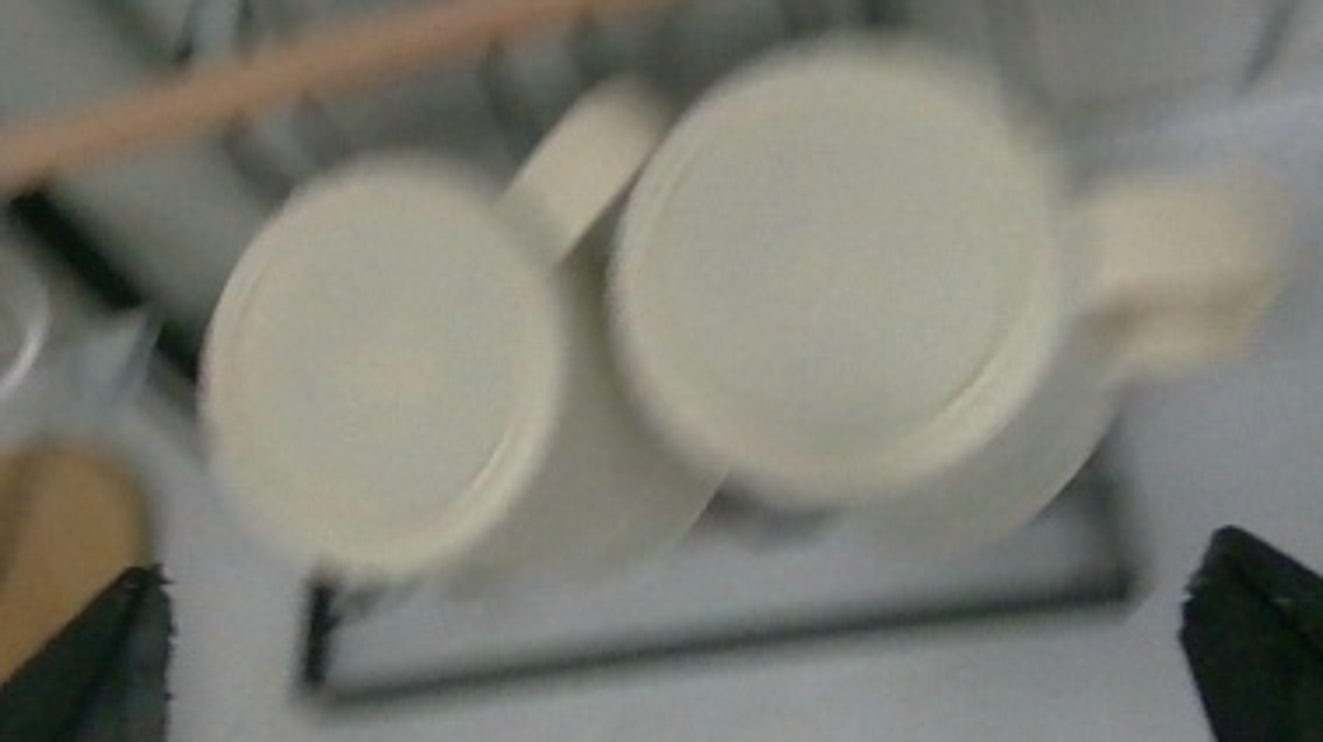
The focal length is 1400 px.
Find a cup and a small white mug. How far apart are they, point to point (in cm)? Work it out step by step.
Cup: pixel (414, 404), depth ≈ 23.1 cm
Small white mug: pixel (873, 302), depth ≈ 20.5 cm
Offset across the image ≈ 7.1 cm
Depth offset = 23.1 - 20.5 = 2.6 cm
Straight-line distance = √(offset across the image² + depth offset²) = √(7.1² + 2.6²) = 7.6 cm
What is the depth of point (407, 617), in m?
0.387
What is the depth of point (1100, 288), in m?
0.205
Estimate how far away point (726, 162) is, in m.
0.217
